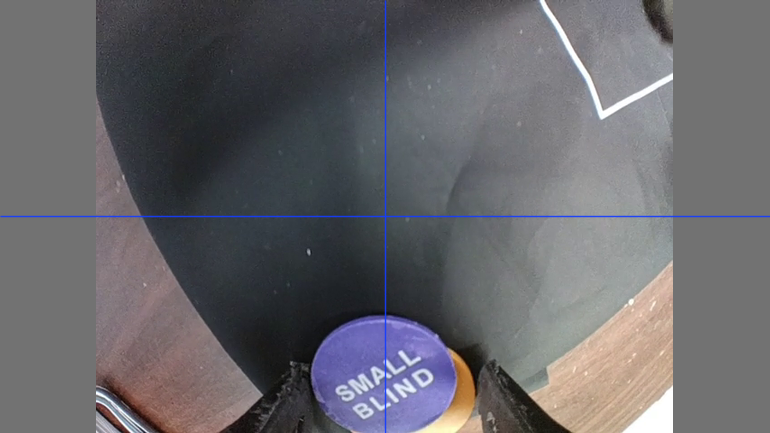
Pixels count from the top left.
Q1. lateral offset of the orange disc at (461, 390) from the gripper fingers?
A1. Right: 2.1 cm.

